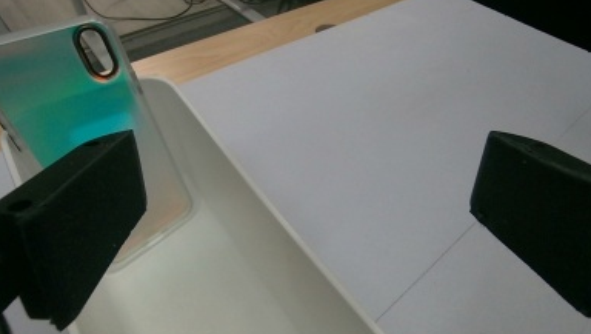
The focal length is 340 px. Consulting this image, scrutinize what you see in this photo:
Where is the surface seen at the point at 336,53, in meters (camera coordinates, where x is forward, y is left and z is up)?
(0.431, -0.052, 0.146)

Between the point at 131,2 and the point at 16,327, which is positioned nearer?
the point at 16,327

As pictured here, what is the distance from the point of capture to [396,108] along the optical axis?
1.212 feet

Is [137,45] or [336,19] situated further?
[137,45]

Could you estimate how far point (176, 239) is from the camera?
24.4cm

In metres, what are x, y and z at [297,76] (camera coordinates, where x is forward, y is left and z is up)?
(0.393, -0.002, 0.106)

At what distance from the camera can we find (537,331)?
22.7 centimetres

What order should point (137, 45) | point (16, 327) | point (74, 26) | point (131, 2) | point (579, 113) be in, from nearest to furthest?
point (74, 26) < point (16, 327) < point (579, 113) < point (137, 45) < point (131, 2)

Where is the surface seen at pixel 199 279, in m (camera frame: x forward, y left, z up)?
(0.227, 0.066, -0.077)

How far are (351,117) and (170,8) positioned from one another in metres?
1.887

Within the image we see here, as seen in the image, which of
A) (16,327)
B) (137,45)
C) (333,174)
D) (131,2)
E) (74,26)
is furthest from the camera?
(131,2)

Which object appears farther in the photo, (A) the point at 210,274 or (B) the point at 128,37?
(B) the point at 128,37

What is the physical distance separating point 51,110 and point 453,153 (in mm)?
329

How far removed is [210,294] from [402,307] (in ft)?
0.431

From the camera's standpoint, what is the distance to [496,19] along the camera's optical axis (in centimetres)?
53.1

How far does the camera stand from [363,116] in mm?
356

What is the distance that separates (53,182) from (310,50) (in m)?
0.406

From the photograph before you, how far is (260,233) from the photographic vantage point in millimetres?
184

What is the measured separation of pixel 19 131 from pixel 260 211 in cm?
13.8

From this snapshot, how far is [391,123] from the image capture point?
0.352 meters

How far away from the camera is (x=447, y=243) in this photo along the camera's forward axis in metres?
0.265

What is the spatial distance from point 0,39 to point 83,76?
3.9cm

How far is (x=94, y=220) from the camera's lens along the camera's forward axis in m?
0.067
